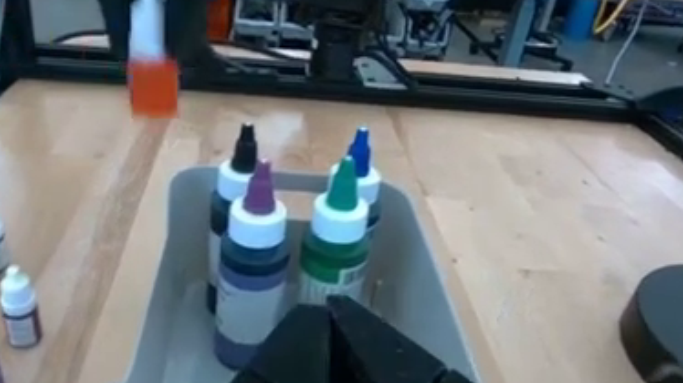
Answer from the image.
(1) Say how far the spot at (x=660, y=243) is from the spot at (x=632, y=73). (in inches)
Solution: Around 138.1 inches.
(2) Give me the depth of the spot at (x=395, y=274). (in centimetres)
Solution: It's roughly 33.7 centimetres from the lens.
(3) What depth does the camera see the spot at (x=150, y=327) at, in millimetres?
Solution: It's roughly 270 millimetres from the lens.
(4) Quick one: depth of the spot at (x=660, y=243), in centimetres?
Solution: Estimated at 50.7 centimetres.
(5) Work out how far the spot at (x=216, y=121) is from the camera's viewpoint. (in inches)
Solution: It's roughly 23.7 inches from the lens.
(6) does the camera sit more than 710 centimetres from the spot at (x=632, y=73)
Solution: no
